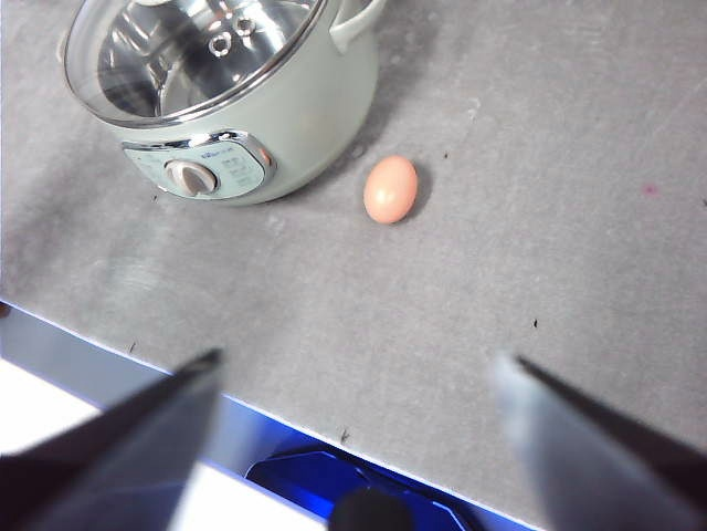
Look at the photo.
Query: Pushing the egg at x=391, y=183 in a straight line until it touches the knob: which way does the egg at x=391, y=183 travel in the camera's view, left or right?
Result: left
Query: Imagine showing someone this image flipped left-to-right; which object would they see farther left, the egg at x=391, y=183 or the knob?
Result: the egg
